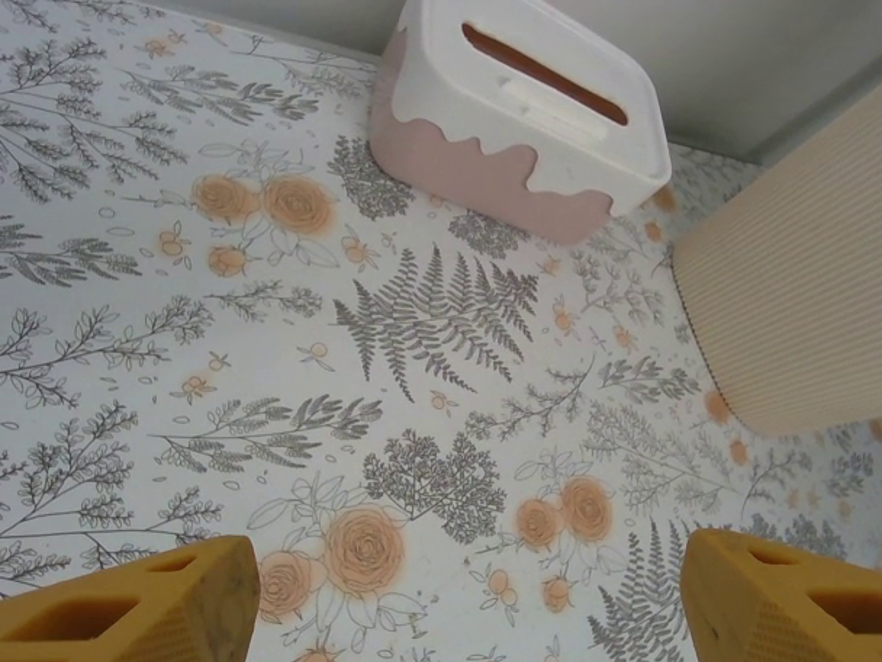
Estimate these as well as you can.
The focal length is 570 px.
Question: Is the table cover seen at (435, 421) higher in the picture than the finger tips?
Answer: yes

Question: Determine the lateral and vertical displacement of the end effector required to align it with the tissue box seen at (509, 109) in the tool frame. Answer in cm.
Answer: 2.4 cm to the right, 5.6 cm up

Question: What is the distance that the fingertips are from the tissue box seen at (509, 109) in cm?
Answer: 28.5 cm

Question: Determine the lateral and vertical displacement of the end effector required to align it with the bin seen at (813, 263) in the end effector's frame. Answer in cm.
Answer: 23.7 cm to the right, 4.1 cm down

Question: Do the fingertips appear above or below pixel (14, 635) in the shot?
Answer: above

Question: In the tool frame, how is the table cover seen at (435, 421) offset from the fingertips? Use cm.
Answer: 1.7 cm to the left, 10.4 cm down, 20.4 cm forward

